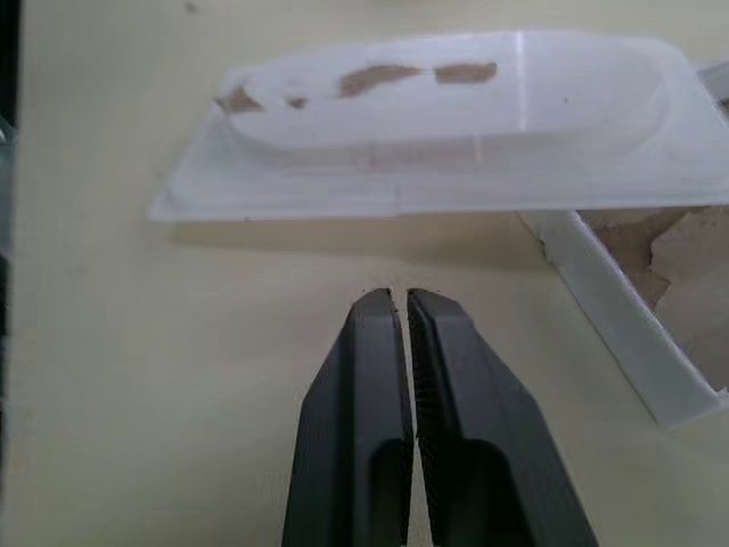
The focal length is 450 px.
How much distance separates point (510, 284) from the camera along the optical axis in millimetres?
126

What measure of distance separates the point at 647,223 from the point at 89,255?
0.164 m

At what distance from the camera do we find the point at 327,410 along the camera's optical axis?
6.5 cm

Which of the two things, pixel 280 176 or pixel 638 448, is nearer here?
pixel 638 448

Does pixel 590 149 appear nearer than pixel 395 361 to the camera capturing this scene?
No

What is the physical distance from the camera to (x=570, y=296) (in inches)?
4.87

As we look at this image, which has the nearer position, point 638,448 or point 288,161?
point 638,448

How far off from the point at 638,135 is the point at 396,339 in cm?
10.2

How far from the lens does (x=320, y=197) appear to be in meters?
0.132

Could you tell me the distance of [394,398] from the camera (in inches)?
2.45

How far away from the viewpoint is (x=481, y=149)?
0.412 feet

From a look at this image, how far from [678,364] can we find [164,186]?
5.98 inches

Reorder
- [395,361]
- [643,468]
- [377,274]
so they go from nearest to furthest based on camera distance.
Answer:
[395,361] → [643,468] → [377,274]

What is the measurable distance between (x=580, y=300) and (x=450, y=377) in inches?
2.87

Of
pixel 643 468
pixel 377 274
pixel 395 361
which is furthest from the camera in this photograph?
pixel 377 274

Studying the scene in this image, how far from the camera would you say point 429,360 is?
0.072 meters

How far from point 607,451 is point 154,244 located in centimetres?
13.4

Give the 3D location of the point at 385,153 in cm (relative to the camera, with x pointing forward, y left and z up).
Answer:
(13.1, -0.8, 3.5)

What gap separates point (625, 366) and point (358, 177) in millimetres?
87

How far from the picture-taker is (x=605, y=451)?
0.331 ft

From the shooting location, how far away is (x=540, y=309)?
122 mm

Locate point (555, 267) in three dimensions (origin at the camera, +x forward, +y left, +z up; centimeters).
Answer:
(12.9, -5.6, 0.2)

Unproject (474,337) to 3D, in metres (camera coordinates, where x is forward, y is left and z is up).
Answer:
(0.074, -0.019, -0.011)
